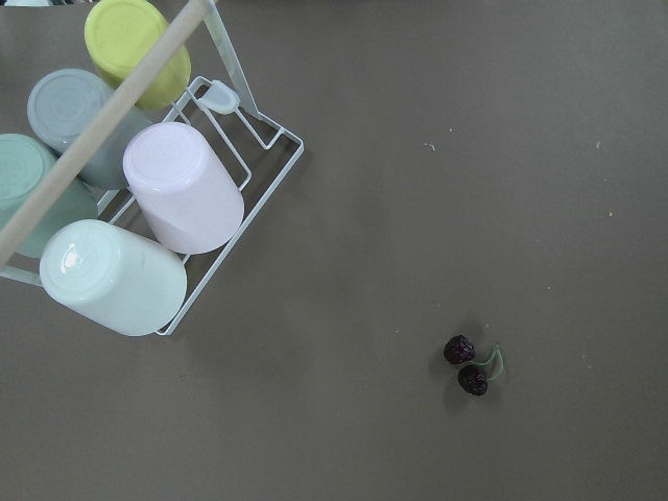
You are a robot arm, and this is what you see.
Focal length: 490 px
pixel (40, 233) depth value (metres)	0.339
pixel (374, 321) camera distance (metres)	0.450
3D dist pixel (217, 243) to pixel (176, 326) (metres)	0.123
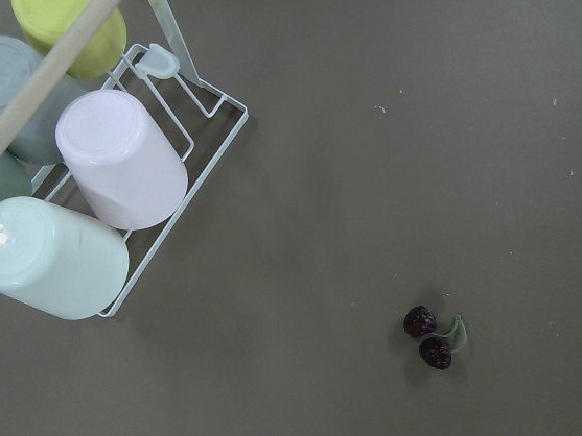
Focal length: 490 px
pixel (404, 15) depth value (metres)	0.483
pixel (226, 39) camera distance (metres)	0.477
3D dist pixel (457, 405) to pixel (226, 39) (metres)	0.396
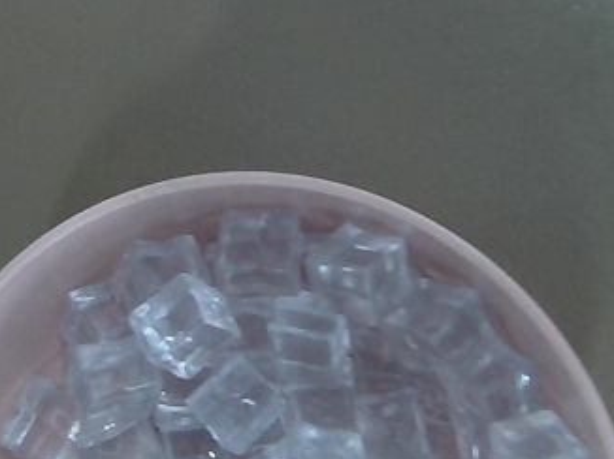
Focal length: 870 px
pixel (452, 145) depth value (metres)	0.326
pixel (550, 433) camera distance (metres)	0.250
3D dist pixel (311, 111) to pixel (100, 456) (metres)	0.145
